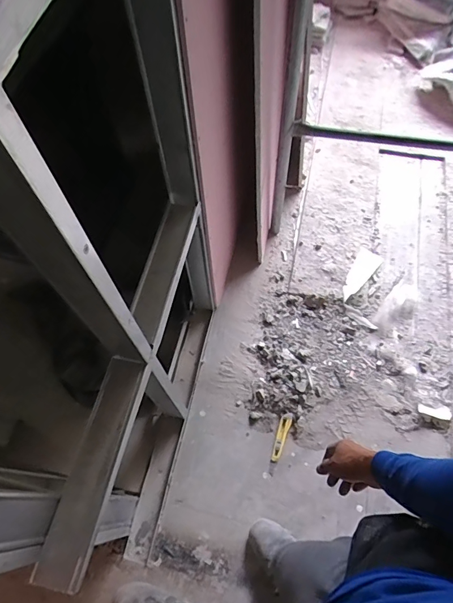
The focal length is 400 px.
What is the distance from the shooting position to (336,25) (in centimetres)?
221.0

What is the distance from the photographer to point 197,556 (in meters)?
1.141

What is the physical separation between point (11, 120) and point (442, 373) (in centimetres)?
143.9

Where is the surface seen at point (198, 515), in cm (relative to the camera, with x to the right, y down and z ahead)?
(-8.3, 63.5, 118.2)

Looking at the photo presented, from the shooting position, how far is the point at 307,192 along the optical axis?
172.1cm

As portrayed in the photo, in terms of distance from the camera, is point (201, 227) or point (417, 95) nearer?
point (201, 227)

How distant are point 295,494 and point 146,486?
457 millimetres

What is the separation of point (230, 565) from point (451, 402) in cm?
86.1

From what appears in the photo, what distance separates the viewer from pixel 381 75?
7.038 feet

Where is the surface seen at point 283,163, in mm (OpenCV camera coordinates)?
(194, -472, 1360)

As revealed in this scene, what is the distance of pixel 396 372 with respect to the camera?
4.485 feet

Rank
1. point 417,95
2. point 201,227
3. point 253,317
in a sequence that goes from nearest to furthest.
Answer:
1. point 201,227
2. point 253,317
3. point 417,95

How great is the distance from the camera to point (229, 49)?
91.5 centimetres

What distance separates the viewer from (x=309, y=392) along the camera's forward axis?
4.343 ft

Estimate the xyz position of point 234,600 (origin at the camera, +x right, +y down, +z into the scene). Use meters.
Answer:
(0.021, 0.815, 1.086)

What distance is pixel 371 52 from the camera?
2.138 meters

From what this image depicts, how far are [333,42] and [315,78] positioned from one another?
355 mm

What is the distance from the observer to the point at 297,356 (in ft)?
4.554

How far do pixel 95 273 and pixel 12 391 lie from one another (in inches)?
45.73

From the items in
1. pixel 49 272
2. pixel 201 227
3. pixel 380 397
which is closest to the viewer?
pixel 49 272

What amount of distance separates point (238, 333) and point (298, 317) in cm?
22.9

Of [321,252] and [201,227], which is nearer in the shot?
[201,227]
